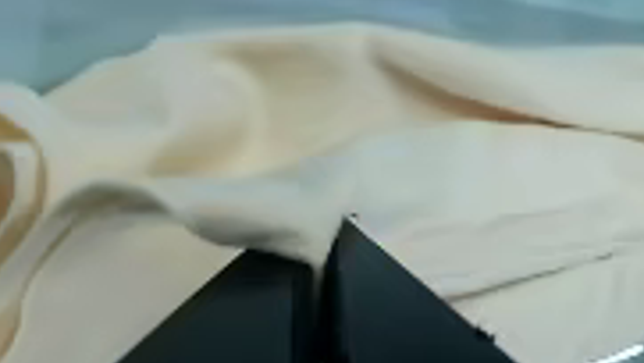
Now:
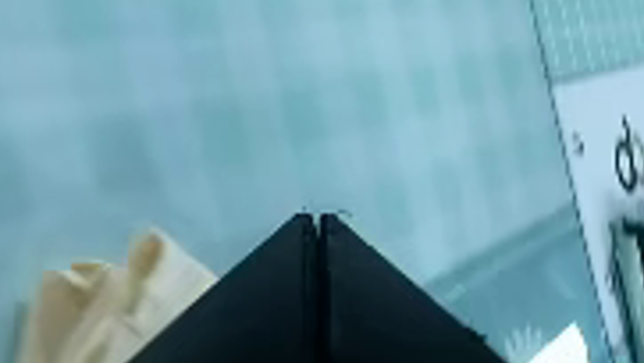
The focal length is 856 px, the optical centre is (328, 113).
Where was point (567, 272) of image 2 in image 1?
out of view
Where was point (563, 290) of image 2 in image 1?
out of view
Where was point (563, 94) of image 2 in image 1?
out of view
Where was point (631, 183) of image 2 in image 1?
out of view
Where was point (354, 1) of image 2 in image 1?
out of view
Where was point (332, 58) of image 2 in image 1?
out of view
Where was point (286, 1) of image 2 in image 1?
out of view
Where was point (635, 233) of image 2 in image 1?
out of view
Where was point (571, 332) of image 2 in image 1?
out of view
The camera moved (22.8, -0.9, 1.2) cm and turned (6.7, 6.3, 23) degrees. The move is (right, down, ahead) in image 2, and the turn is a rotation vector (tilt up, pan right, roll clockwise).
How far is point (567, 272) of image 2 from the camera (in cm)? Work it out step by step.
In image 1: out of view, so can't triangulate
Estimated depth ≈ 83.6 cm
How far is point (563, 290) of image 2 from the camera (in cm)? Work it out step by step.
In image 1: out of view, so can't triangulate
Estimated depth ≈ 82.5 cm
